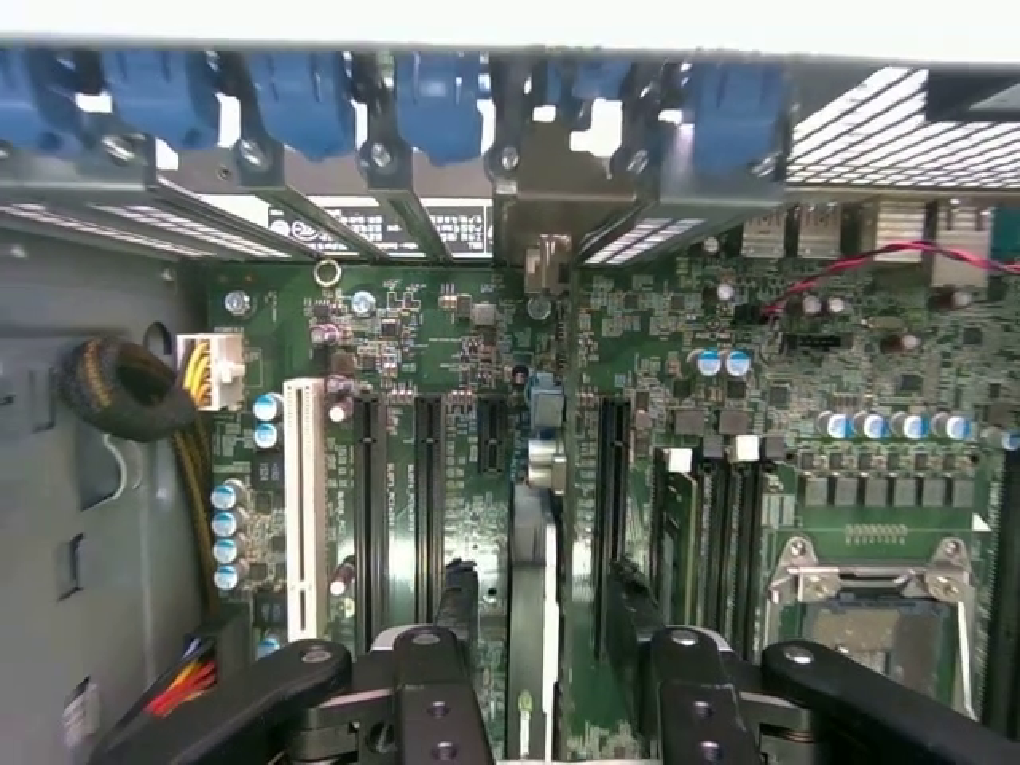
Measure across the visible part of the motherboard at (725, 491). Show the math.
Real span ≈ 26.8 cm
Edges: (223, 521), (1001, 475)
Span in the image = √((1001 − 223)² + (521 − 475)²) = 779 px
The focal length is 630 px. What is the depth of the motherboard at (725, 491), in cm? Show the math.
Depth = focal length × real span ÷ span in the image = 630 × 26.8 ÷ 779 = 21.7 cm
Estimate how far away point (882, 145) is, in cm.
13.6
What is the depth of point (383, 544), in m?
0.21
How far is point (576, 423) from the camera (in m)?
0.21
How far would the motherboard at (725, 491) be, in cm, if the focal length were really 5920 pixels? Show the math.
Depth = focal length × real span ÷ span in the image = 5920 × 26.8 ÷ 779 = 203.7 cm
